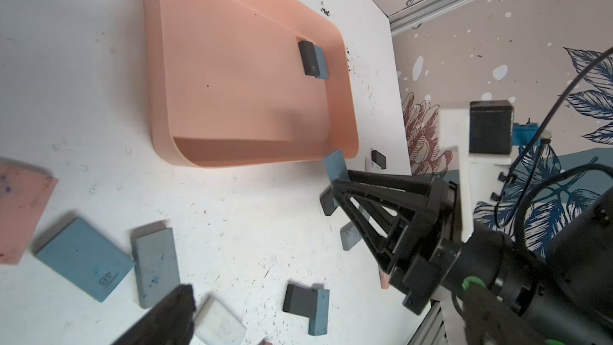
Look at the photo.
1. Tell me the along-axis distance from the gripper's tips to the box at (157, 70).
A. 7.3 cm
B. 13.9 cm
B
2. Which way is the box from the fingertips, left or right, and how far?
A. right 12.4 cm
B. left 12.4 cm
B
3. Teleop check: in the wrist view, should I jog up or down to line up with the box, and how far?
A. down 3.9 cm
B. up 3.9 cm
B
